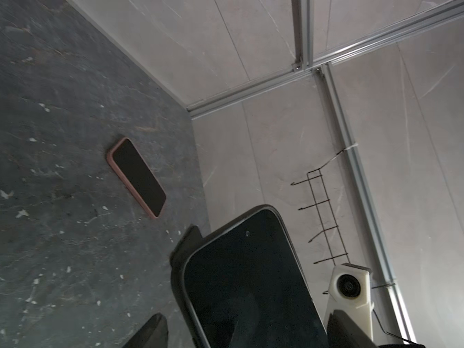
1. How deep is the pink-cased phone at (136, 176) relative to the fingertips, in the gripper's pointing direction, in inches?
About 13.7 in along the axis.
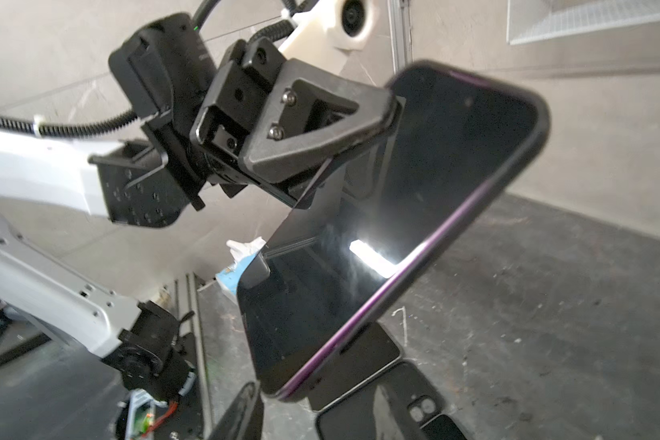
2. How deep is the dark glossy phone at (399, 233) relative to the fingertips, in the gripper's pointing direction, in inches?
About 1.0 in along the axis.
